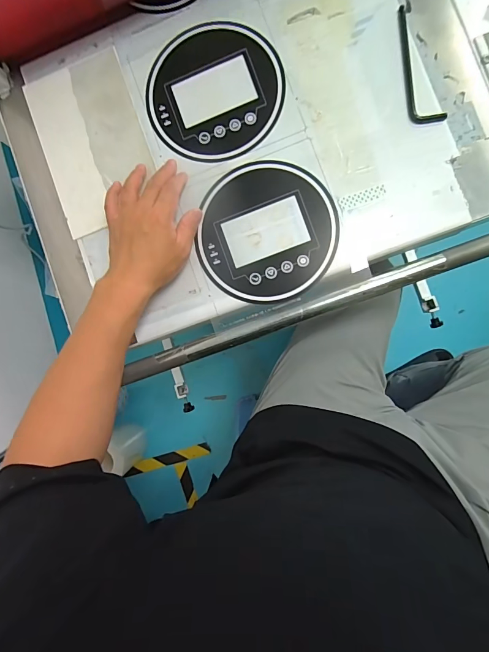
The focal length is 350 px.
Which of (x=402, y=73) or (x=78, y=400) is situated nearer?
(x=78, y=400)

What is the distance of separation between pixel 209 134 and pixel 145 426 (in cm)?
95.7

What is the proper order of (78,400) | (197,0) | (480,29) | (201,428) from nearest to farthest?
(78,400), (480,29), (197,0), (201,428)

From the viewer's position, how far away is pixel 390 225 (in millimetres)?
406

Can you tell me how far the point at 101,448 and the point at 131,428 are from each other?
85.4 centimetres

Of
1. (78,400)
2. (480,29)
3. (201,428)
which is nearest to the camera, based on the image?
(78,400)

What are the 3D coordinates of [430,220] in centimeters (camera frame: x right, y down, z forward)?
(21.0, -11.9, 39.8)

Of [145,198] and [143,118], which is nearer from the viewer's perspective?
[145,198]

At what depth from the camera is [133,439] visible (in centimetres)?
111.7

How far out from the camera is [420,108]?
0.400 metres

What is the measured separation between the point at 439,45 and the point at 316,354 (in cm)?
39.2

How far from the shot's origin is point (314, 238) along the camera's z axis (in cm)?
41.5

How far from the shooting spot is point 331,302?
1.354 ft

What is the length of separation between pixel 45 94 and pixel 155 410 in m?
0.902

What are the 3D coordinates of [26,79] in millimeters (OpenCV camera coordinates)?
(-285, -321, 461)

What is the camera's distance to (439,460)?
46.8cm

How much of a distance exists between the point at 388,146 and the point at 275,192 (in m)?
0.139

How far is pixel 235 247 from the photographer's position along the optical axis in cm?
42.5

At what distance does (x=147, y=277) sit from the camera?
0.379 metres

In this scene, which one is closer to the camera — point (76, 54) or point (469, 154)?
point (469, 154)

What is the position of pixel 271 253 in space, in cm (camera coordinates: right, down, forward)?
(3.3, -8.6, 42.2)

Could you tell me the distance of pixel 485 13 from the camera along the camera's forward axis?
0.397m

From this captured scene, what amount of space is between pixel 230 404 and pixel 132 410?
325 mm
